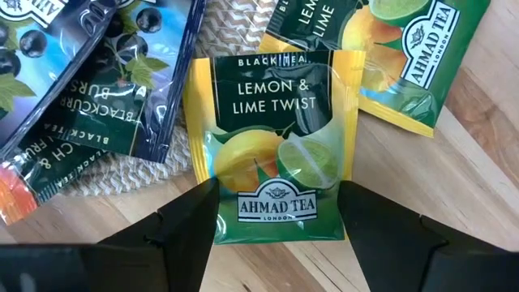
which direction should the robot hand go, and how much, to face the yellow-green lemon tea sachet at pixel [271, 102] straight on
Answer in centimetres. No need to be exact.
left: 1 and up: 4
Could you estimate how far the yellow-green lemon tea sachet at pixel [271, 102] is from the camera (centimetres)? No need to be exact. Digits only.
9
